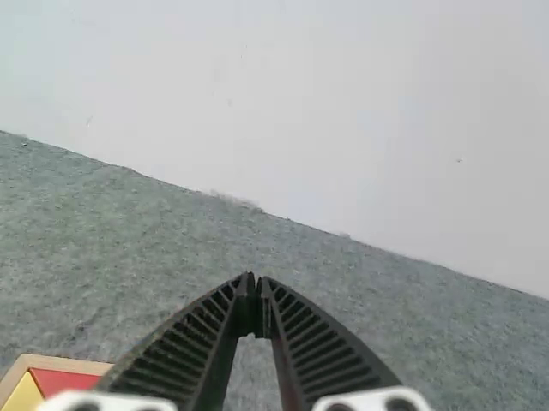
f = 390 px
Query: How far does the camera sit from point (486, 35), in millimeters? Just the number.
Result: 437
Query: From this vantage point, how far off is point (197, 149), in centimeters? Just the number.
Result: 55.9
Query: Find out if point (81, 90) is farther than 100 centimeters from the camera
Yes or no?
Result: no
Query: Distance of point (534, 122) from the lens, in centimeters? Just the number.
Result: 46.6
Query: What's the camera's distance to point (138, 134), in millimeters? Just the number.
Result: 565
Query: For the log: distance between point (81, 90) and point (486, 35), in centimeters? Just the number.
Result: 52.8
